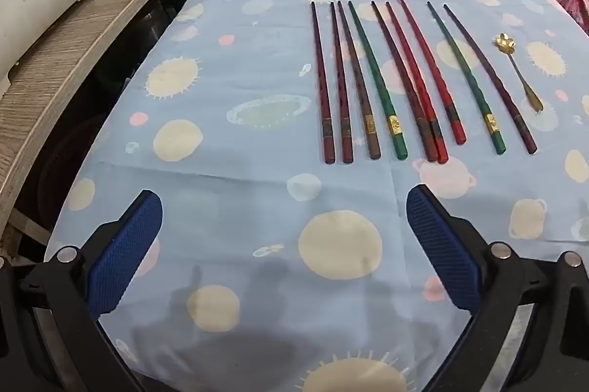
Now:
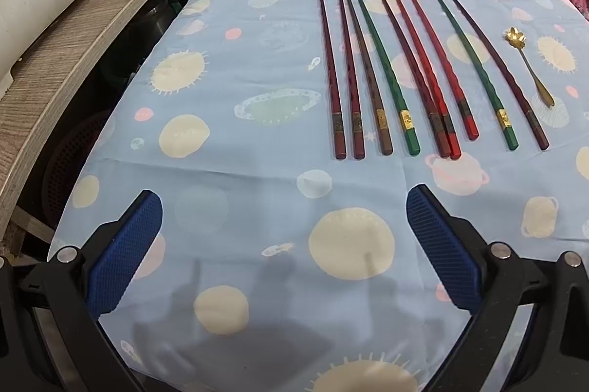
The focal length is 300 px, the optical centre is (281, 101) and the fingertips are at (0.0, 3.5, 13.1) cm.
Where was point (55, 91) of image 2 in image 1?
[52, 95]
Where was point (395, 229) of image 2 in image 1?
[382, 231]
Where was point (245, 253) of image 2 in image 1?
[236, 254]
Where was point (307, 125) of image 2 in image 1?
[298, 130]
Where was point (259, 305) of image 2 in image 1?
[251, 305]
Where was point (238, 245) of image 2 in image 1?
[229, 247]
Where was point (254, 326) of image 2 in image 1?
[246, 325]
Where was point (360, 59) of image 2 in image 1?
[350, 65]
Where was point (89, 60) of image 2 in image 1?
[86, 65]
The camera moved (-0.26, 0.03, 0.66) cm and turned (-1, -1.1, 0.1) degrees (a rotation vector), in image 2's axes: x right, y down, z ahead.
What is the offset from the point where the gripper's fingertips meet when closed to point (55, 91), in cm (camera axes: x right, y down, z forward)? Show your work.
In image 1: (52, 95)
Lens distortion: too large to triangulate
Depth by eye ≈ 21.7 cm
Right of the camera ≈ -20.7 cm
Down from the camera ≈ -0.9 cm
From the fingertips = (right, down, depth) - fingertips = (-20.7, -0.9, 21.7) - (0.0, 3.5, 13.1) = (-20.7, -4.4, 8.6) cm
Is that point where the fingertips would close? no
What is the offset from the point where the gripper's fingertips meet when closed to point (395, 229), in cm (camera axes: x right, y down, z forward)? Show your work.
In image 1: (382, 231)
Lens distortion: too large to triangulate
Depth by eye ≈ 17.1 cm
Right of the camera ≈ 7.3 cm
Down from the camera ≈ 8.3 cm
From the fingertips = (right, down, depth) - fingertips = (7.3, 8.3, 17.1) - (0.0, 3.5, 13.1) = (7.3, 4.8, 4.0) cm
Is that point where the fingertips would close? no
